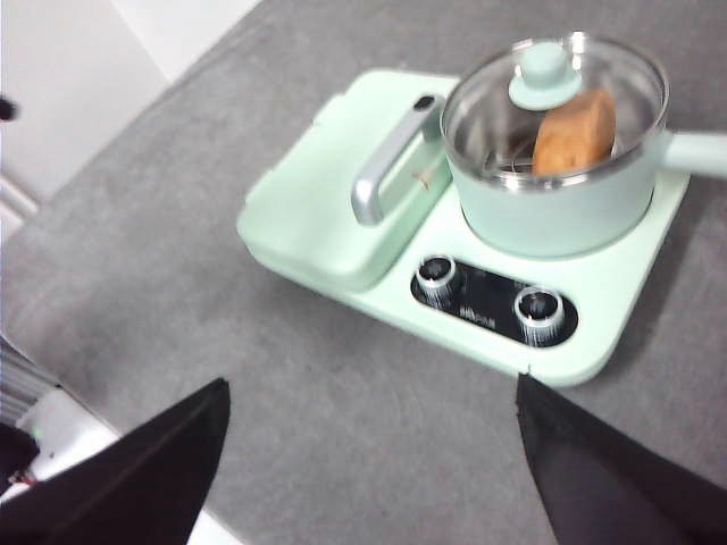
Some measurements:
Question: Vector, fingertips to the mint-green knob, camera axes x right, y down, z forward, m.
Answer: (0.118, -0.158, 0.227)

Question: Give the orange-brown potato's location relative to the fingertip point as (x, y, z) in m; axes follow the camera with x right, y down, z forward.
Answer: (0.144, -0.129, 0.243)

